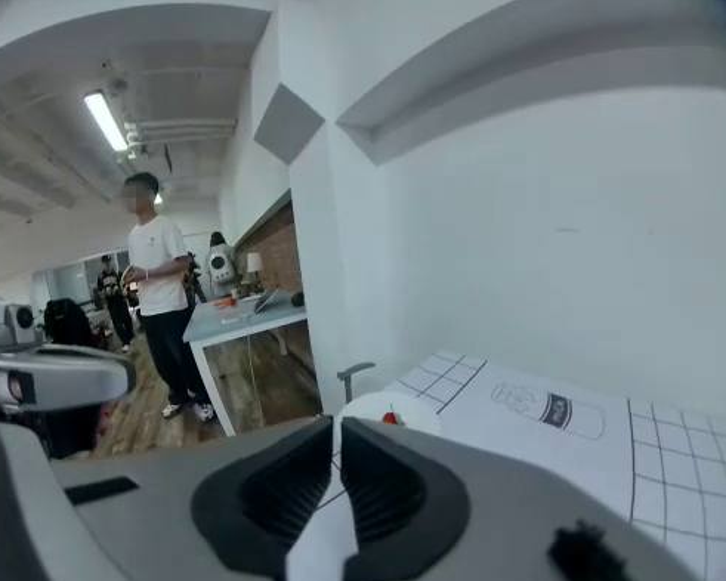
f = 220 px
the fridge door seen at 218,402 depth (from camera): Not visible
Euclidean the person seen at 160,299–the spot at 503,244: 63.5 inches
